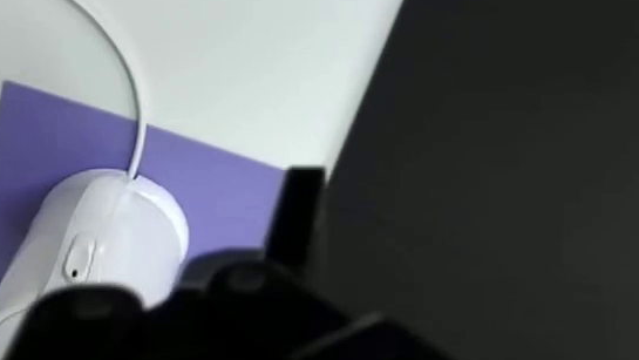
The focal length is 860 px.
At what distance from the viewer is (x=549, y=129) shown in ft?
2.466

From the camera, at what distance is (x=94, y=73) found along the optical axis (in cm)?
74.7

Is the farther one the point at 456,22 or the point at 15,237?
the point at 15,237

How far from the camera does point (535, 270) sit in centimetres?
83.1

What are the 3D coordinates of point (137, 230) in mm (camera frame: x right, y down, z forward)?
(-142, 39, 701)

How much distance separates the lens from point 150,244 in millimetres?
721

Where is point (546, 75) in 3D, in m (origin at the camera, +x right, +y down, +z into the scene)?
(0.197, -0.090, 0.726)

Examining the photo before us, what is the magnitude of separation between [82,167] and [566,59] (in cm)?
43.9

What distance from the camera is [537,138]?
2.485 ft

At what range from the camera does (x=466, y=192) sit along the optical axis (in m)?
0.788

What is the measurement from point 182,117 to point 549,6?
0.331 m

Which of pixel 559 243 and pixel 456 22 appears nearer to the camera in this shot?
pixel 456 22

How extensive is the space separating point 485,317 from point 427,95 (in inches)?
9.94

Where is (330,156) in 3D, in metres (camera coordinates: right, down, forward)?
(0.010, -0.022, 0.780)

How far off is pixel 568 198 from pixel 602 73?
12.9 centimetres

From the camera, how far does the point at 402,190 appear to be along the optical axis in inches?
31.09

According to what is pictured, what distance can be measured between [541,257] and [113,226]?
401 mm

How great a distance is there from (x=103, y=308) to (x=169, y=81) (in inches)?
25.72

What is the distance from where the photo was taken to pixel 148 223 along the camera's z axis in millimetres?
728

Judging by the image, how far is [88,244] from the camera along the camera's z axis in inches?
25.02
